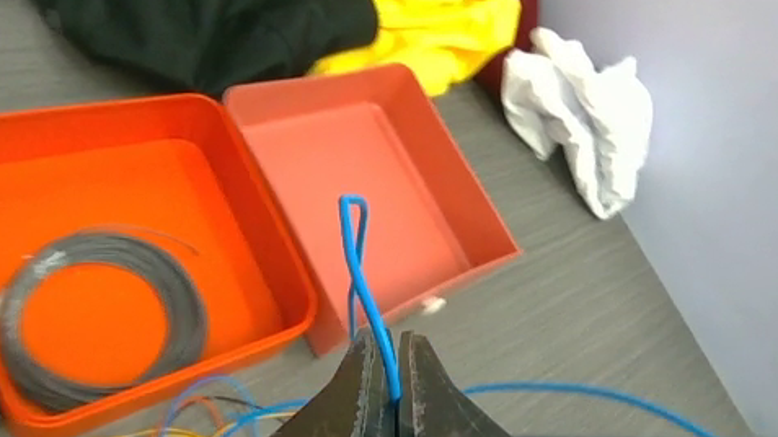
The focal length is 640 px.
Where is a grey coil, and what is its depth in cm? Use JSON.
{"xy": [59, 393], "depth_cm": 36.3}
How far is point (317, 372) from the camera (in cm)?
46.4
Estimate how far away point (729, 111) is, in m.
0.669
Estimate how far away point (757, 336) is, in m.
0.708
